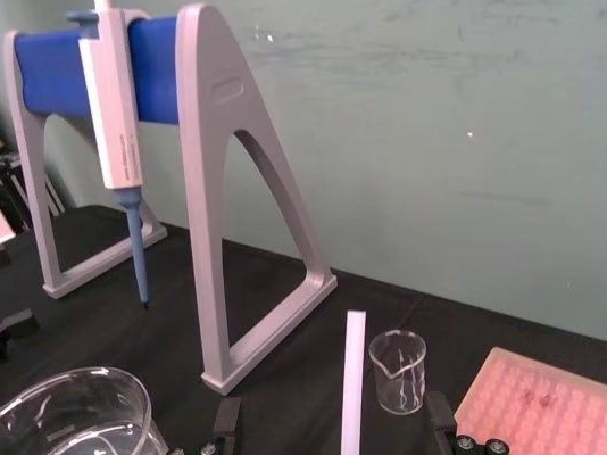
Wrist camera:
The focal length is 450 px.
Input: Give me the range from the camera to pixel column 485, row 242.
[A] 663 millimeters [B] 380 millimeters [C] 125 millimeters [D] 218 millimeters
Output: A
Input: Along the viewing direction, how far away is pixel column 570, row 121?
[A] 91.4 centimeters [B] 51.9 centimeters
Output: B
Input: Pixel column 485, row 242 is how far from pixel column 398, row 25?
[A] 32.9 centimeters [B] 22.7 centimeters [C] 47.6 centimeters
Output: A
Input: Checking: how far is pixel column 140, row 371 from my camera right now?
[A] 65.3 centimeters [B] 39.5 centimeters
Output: B
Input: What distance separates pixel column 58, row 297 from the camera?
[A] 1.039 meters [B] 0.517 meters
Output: B
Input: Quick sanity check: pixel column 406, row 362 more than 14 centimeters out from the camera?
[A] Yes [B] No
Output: A
